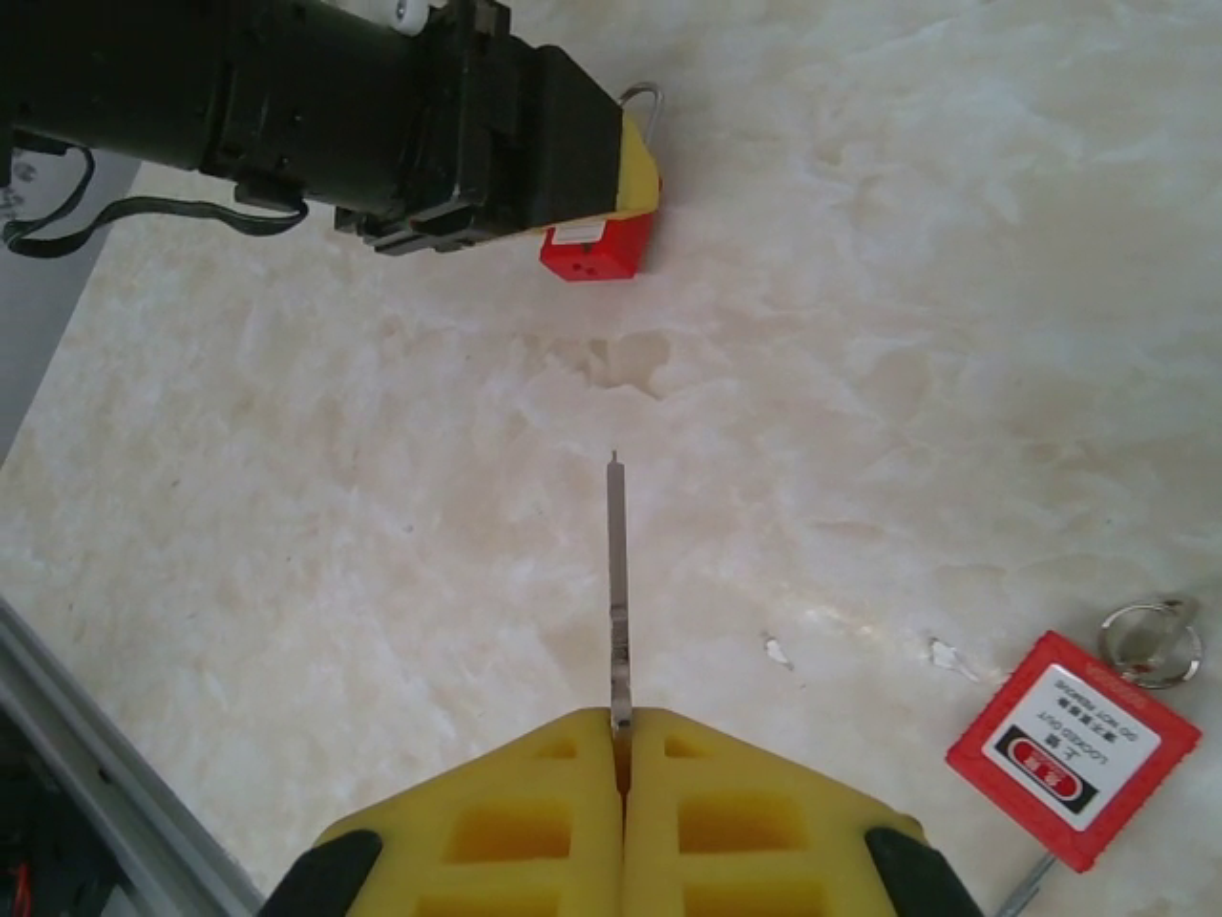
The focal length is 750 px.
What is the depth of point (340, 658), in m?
0.345
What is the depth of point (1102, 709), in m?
0.183
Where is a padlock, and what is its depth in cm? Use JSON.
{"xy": [596, 249], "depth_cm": 29.1}
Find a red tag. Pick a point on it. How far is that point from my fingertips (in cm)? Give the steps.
Where the fingertips would meet: pixel (616, 750), depth: about 9.3 cm
Red tag: pixel (1072, 746), depth: about 18.5 cm
Forward = object depth - fingertip depth = 18.5 - 9.3 = 9.2 cm
Right of the fingertips: about 11.4 cm
Down from the fingertips: about 3.4 cm
Straight-line distance = sqrt(forward^2 + right^2 + down^2) = sqrt(9.2^2 + 11.4^2 + 3.4^2) = 15.0 cm
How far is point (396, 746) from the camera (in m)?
0.316
